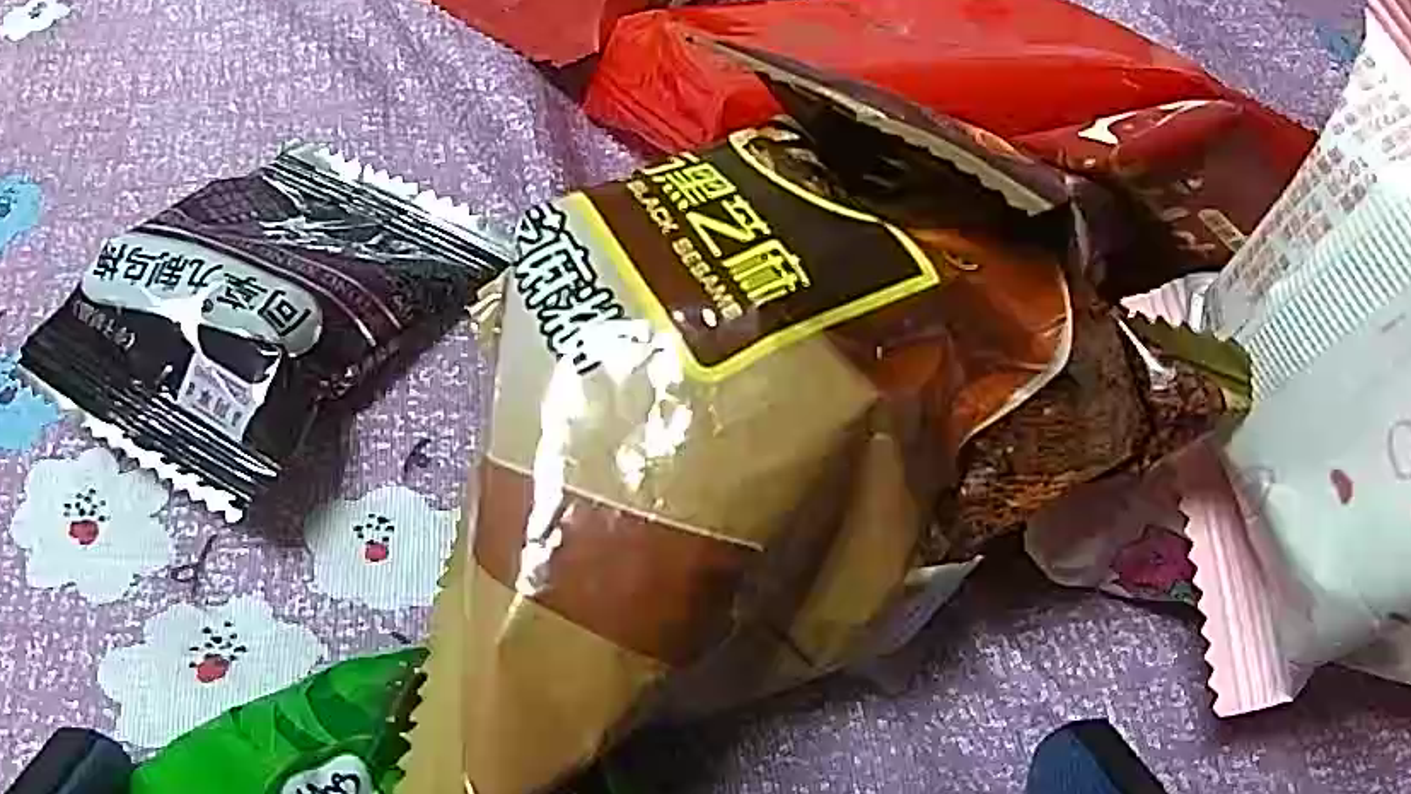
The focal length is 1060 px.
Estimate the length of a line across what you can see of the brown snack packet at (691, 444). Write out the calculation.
Actual size ≈ 5.2 cm
Edge pixels: (536, 212), (840, 666)
Size in the image = √((840 − 536)² + (666 − 212)²) = 546 px
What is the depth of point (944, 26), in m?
0.16
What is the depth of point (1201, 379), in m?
0.09
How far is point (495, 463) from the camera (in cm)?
8.7
